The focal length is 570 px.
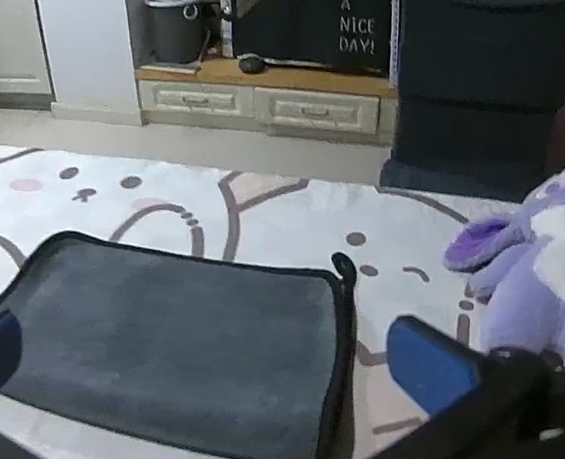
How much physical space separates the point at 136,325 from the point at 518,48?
988 mm

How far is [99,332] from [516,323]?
331mm

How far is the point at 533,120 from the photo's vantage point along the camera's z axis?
3.839 feet

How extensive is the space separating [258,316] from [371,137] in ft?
6.030

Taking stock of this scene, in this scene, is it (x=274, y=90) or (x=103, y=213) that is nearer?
(x=103, y=213)

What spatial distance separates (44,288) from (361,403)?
29.3cm

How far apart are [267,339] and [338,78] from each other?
185.8 centimetres

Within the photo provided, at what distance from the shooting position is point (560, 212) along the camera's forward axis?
0.464 metres

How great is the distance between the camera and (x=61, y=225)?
0.577 metres

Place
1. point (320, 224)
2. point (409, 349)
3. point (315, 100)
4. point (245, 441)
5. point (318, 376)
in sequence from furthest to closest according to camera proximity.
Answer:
point (315, 100) → point (320, 224) → point (318, 376) → point (245, 441) → point (409, 349)

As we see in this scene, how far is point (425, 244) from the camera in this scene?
1.822 feet

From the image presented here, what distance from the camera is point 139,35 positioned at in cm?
223.1

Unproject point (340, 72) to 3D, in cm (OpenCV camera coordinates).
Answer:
(23.7, -61.1, 217.4)

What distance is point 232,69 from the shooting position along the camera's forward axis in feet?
7.382

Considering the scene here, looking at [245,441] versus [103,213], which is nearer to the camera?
[245,441]

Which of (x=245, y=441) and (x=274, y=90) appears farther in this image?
(x=274, y=90)

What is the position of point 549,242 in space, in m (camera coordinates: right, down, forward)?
(0.233, 0.015, 0.456)

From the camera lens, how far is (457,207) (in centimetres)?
60.4

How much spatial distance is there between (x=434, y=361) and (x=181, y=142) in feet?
7.362

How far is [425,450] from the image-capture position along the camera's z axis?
0.068 m

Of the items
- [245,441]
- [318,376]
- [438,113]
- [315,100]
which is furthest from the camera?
[315,100]

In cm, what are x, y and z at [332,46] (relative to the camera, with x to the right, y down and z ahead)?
(20.3, -70.2, 212.2)

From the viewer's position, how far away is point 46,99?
248.2cm
